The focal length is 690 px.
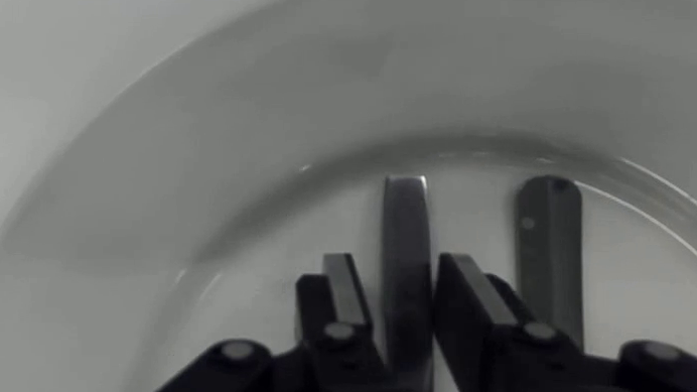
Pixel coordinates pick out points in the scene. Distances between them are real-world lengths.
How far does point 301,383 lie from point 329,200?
63 millimetres

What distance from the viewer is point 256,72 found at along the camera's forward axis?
6.39 inches

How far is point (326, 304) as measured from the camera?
0.455ft

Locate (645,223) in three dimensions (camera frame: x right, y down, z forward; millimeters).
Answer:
(74, 7, 185)

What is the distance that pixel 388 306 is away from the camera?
0.172m

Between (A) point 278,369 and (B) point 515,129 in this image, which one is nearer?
(A) point 278,369

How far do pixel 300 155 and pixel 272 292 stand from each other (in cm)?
3.5

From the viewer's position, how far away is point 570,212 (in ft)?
0.592

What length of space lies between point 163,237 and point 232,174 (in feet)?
0.073

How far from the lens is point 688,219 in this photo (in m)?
0.184

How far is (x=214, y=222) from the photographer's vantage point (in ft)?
0.540

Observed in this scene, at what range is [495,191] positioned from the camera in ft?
0.595

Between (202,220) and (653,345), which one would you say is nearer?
(653,345)

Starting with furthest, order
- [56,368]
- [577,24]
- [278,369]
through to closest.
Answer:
[577,24] > [56,368] > [278,369]

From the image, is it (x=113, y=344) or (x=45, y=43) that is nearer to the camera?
(x=113, y=344)

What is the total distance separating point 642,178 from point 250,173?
0.322ft

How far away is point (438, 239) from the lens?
7.02 inches

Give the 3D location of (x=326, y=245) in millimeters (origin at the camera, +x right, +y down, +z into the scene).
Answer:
(-6, 12, 174)

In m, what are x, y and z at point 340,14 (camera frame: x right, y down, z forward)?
(-0.002, -0.043, 0.166)

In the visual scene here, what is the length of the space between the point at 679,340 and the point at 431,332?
6.2 cm

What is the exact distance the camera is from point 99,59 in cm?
18.2

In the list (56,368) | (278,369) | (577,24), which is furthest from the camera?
(577,24)

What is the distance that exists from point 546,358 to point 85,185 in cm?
10.3
